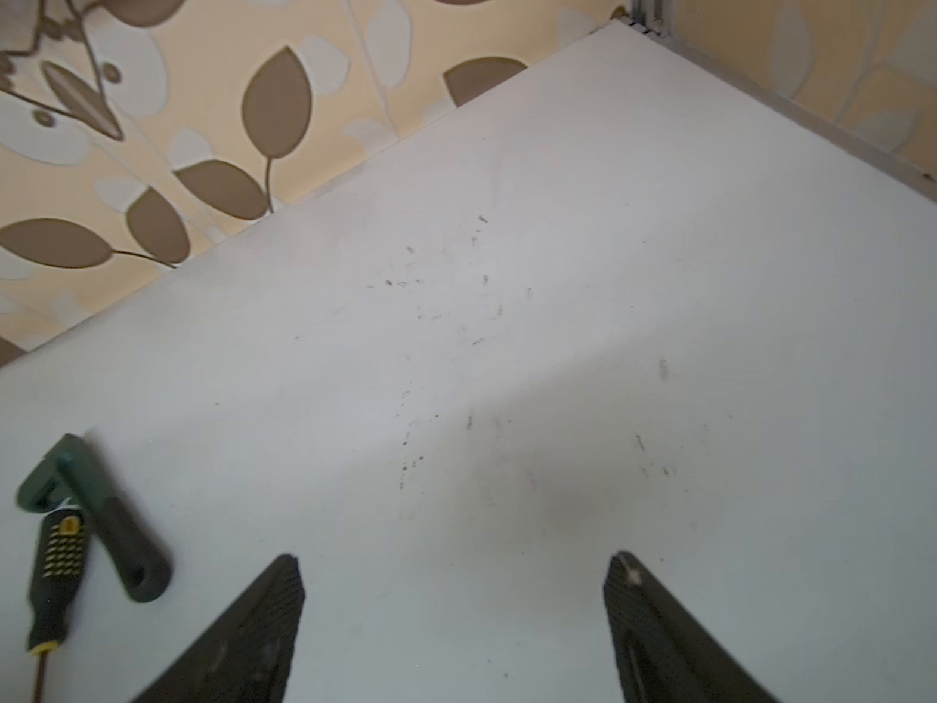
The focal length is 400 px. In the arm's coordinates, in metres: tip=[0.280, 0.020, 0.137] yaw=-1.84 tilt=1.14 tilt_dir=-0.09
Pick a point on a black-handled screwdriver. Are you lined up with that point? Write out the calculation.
Black-handled screwdriver: at (62, 540)
Going straight down, the gripper lands at: (547, 621)
Error right in the image ≈ -0.353 m
Error up in the image ≈ 0.060 m
Image right, in the arm's axes = (cos(yaw), sin(yaw)) = (cos(-1.84), sin(-1.84)) = (-0.266, -0.964)
Image up, in the arm's axes = (-sin(yaw), cos(yaw)) = (0.964, -0.266)
Move = error right × image right + error up × image up = -0.353 × (-0.266, -0.964) + 0.060 × (0.964, -0.266) = (0.152, 0.324) m
Goal = tip + move = (0.280, 0.020) + (0.152, 0.324) = (0.432, 0.344) m
Distance to move = √(0.152² + 0.324²) = 0.358 m
Lined up (within 0.02 m)? 0.358 ≥ 0.02, so no
